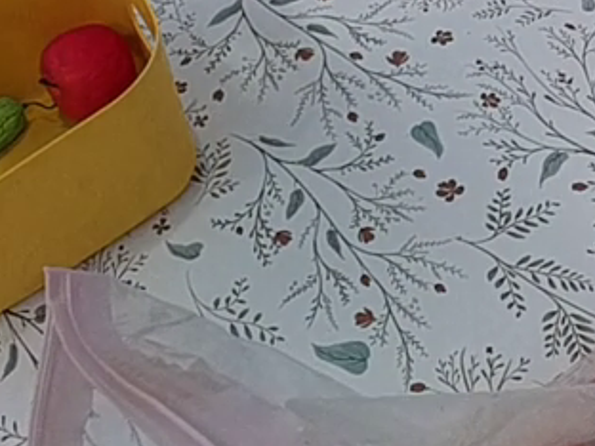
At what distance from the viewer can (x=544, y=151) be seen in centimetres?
40.3

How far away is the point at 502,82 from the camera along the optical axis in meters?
0.440

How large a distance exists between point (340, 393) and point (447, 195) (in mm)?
142

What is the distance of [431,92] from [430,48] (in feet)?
0.153

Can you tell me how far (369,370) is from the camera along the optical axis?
0.355 metres

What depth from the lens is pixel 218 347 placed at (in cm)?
37.4

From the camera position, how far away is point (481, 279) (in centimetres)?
36.8

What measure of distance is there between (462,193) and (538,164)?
2.17 inches

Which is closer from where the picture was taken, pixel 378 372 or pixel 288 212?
pixel 378 372

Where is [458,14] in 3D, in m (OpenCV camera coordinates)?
(0.127, -0.166, 0.487)

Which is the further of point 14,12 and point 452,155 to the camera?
point 14,12

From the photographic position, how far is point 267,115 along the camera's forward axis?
47.2cm

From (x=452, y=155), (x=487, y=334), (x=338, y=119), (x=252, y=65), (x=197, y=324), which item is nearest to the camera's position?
(x=487, y=334)

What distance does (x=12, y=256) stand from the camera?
390 mm

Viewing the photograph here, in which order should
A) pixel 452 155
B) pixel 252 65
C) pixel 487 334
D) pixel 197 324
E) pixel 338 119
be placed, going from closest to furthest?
1. pixel 487 334
2. pixel 197 324
3. pixel 452 155
4. pixel 338 119
5. pixel 252 65

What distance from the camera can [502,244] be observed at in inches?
14.79

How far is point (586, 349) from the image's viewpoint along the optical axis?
0.330m

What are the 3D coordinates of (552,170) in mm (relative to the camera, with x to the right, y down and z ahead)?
(163, -33, 395)

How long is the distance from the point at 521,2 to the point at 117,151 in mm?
334

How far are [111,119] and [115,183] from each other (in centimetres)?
5.2

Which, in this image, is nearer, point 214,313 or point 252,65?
point 214,313

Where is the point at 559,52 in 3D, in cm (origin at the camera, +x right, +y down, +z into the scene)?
(19.4, -12.7, 44.5)

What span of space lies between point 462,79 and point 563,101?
7.5 centimetres
